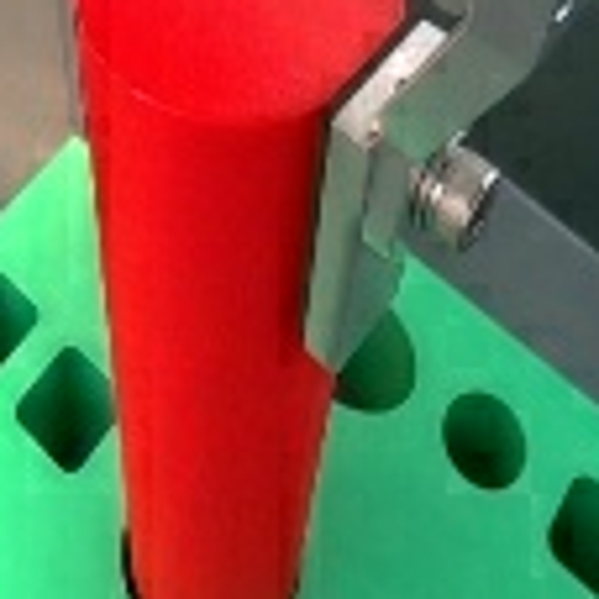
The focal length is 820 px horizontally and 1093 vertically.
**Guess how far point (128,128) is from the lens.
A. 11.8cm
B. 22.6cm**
A. 11.8cm

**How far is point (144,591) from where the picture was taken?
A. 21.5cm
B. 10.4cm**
A. 21.5cm

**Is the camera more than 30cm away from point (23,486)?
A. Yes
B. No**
B. No

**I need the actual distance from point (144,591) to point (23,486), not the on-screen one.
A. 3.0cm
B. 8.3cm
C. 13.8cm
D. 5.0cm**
D. 5.0cm

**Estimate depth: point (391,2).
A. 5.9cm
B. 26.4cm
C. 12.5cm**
C. 12.5cm

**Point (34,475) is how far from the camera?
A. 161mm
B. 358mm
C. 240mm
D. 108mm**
C. 240mm

